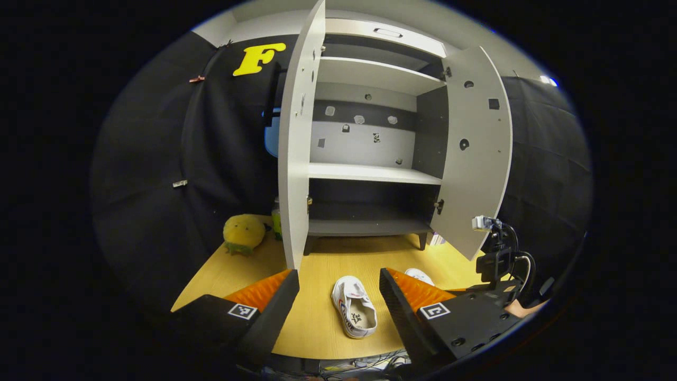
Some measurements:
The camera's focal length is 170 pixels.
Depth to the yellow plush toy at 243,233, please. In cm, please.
48.5
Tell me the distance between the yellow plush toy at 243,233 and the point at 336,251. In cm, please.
33.0
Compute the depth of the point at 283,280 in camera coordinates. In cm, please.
11.9
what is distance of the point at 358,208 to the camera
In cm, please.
69.2
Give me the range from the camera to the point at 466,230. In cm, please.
36.6
